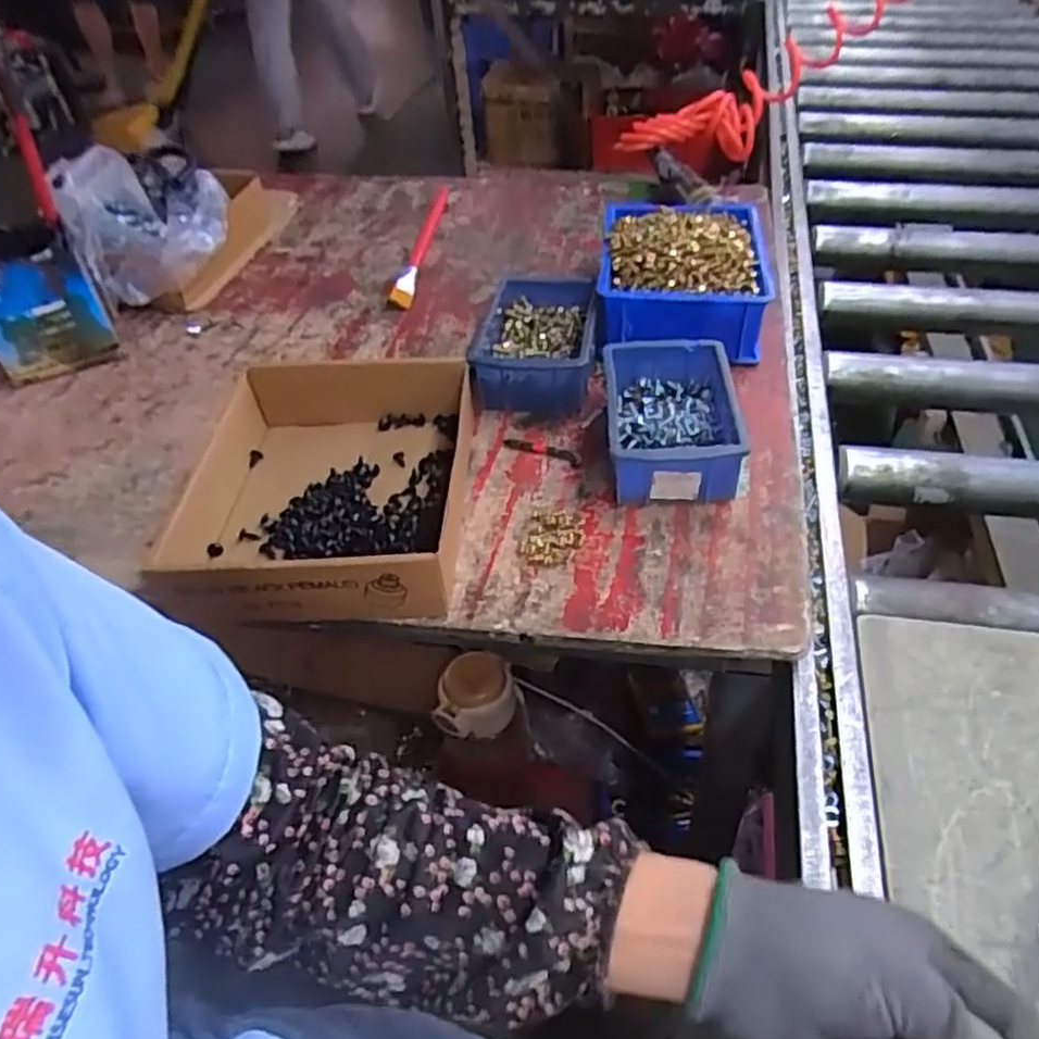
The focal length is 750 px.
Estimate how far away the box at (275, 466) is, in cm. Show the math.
Endpoints: (148, 555), (458, 555)
Actual size: about 21.6 cm
Size in pixels = 458 - 148 = 310 px
Distance from the camera = focal length * actual size / size in pixels = 750 * 21.6 / 310 = 52.3 cm
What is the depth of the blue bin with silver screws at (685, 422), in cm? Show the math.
Endpoints: (676, 340), (675, 502)
Actual size: about 12.3 cm
Size in pixels = sqrt((676 - 675)^2 + (502 - 340)^2) = 162 px
Distance from the camera = focal length * actual size / size in pixels = 750 * 12.3 / 162 = 56.9 cm
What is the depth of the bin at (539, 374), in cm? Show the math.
Endpoints: (530, 277), (530, 413)
Actual size: about 11.9 cm
Size in pixels = 413 - 277 = 136 px
Distance from the camera = focal length * actual size / size in pixels = 750 * 11.9 / 136 = 65.6 cm
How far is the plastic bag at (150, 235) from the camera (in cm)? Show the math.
Endpoints: (54, 200), (229, 200)
Actual size: about 17.7 cm
Size in pixels = 229 - 54 = 175 px
Distance from the camera = focal length * actual size / size in pixels = 750 * 17.7 / 175 = 75.9 cm
